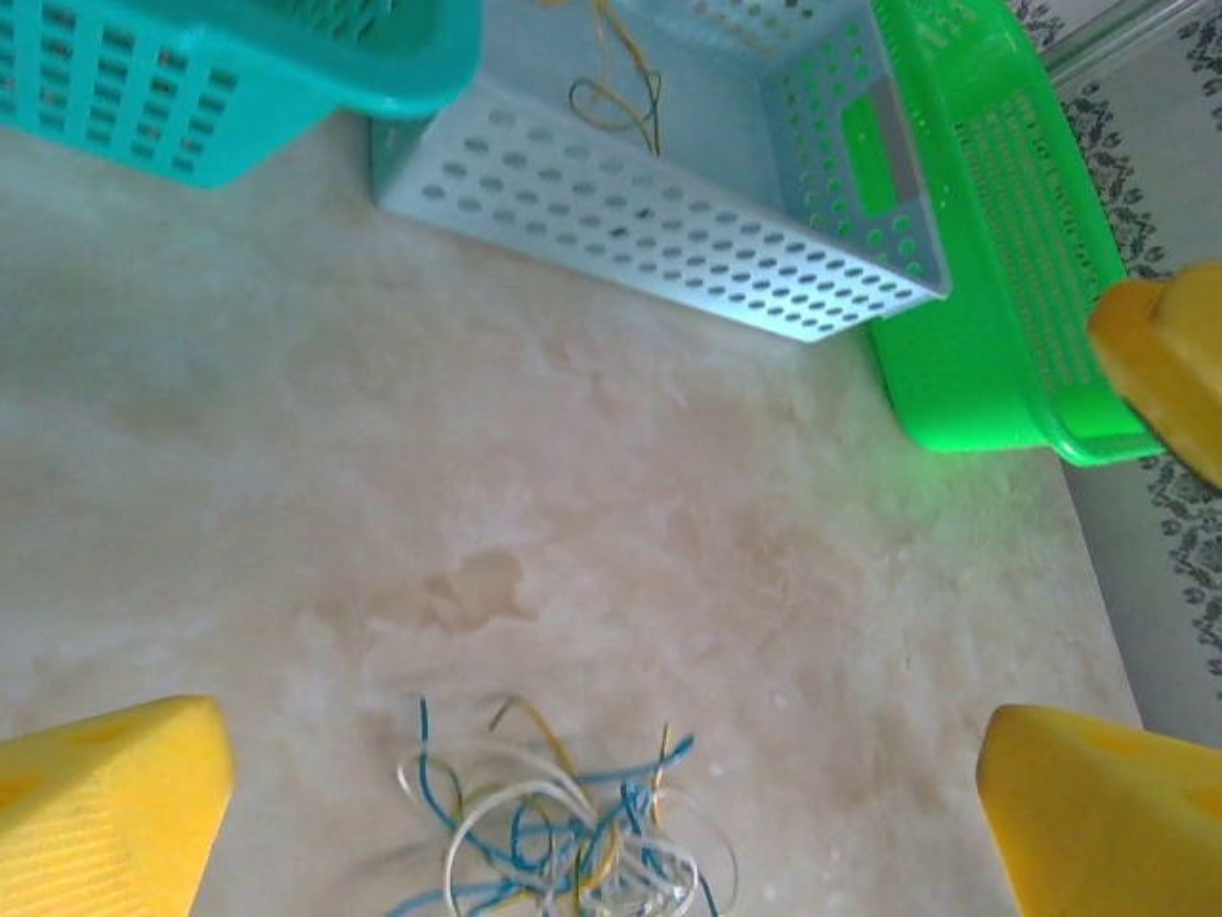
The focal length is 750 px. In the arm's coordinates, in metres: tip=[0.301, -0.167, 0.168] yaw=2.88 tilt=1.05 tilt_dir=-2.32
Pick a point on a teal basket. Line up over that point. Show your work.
Teal basket: at (184, 90)
Where the gripper would land: (243, 766)
Offset right in the image ≈ -0.061 m
Offset up in the image ≈ 0.148 m
Image right, in the arm's axes = (cos(yaw), sin(yaw)) = (cos(2.88), sin(2.88)) = (-0.966, 0.259)
Image up, in the arm's axes = (-sin(yaw), cos(yaw)) = (-0.259, -0.966)
Move = offset right · image right + offset up · image up = -0.061 · (-0.966, 0.259) + 0.148 · (-0.259, -0.966) = (0.021, -0.159) m
Target = tip + move = (0.301, -0.167) + (0.021, -0.159) = (0.322, -0.326) m
Distance to move = √(0.021² + (-0.159)²) = 0.160 m
Lined up before moving (within 0.02 m)? 0.160 ≥ 0.02, so no
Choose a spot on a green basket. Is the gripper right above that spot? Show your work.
Green basket: at (990, 367)
Where the gripper would land: (243, 766)
Offset right in the image ≈ 0.324 m
Offset up in the image ≈ 0.210 m
Image right, in the arm's axes = (cos(yaw), sin(yaw)) = (cos(2.88), sin(2.88)) = (-0.966, 0.259)
Image up, in the arm's axes = (-sin(yaw), cos(yaw)) = (-0.259, -0.966)
Move = offset right · image right + offset up · image up = 0.324 · (-0.966, 0.259) + 0.210 · (-0.259, -0.966) = (-0.367, -0.119) m
Target = tip + move = (0.301, -0.167) + (-0.367, -0.119) = (-0.066, -0.286) m
Distance to move = √((-0.367)² + (-0.119)²) = 0.386 m
Lined up (within 0.02 m)? 0.386 ≥ 0.02, so no
